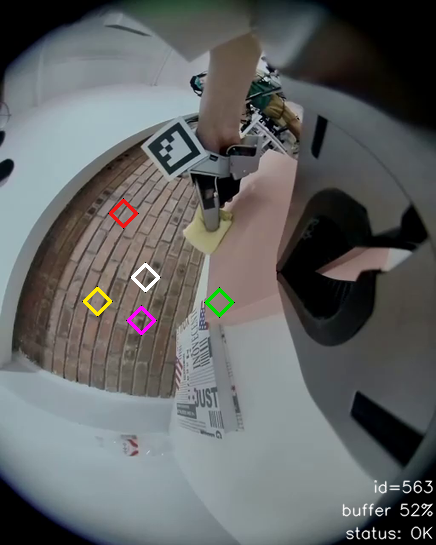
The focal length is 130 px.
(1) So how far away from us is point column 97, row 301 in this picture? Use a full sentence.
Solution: From the viewpoint of this photo, point column 97, row 301 is 39.6 cm away.
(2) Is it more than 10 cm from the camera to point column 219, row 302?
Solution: Yes.
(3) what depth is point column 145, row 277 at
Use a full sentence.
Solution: The picture puts point column 145, row 277 at a depth of 52.4 cm.
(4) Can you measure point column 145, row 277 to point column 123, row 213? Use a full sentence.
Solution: Measured point to point, point column 145, row 277 and point column 123, row 213 are 34.9 cm apart.
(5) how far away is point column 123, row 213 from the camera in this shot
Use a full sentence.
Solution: In camera coordinates, point column 123, row 213 has a depth of 52.3 cm.
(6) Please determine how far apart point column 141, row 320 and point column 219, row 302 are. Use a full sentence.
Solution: The distance from point column 141, row 320 to point column 219, row 302 is 44.9 cm.
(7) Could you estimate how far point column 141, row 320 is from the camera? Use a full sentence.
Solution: The z-distance from the camera to point column 141, row 320 is 47.2 cm.
